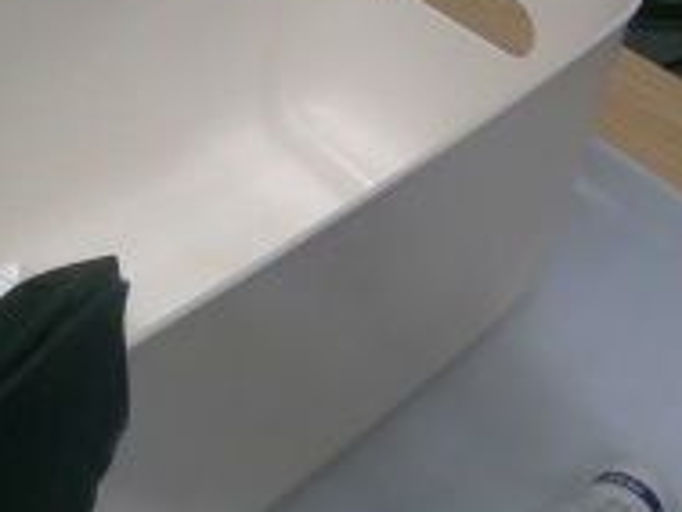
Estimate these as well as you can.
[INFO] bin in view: YES
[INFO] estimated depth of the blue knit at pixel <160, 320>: no blue knit in this image
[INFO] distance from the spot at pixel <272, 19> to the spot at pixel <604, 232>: 182 millimeters
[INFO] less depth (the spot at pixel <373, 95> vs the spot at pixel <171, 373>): the spot at pixel <171, 373>
